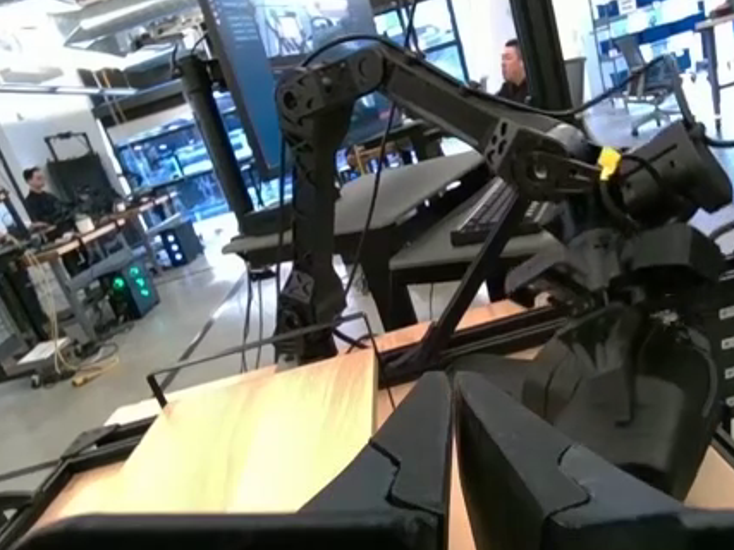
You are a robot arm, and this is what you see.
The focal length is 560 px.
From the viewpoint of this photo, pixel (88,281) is 463 centimetres away.
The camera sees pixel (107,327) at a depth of 479 centimetres.
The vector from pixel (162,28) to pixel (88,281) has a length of 254 centimetres.
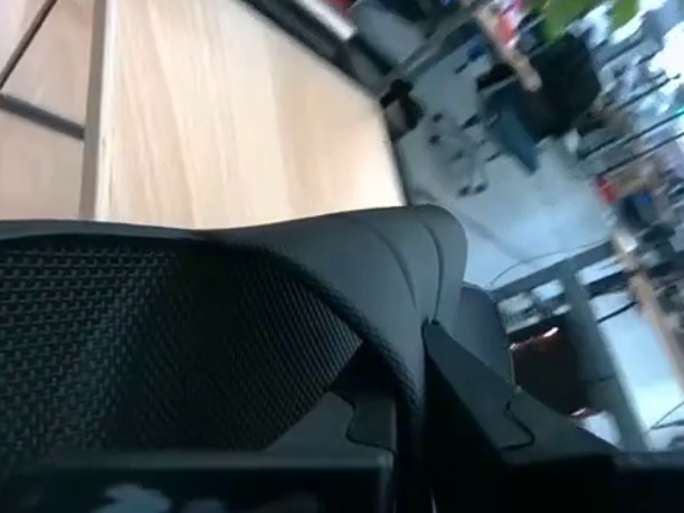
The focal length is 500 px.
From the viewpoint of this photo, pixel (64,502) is 4 centimetres away.
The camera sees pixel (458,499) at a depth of 7 centimetres.
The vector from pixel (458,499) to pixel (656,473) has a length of 4 centimetres.
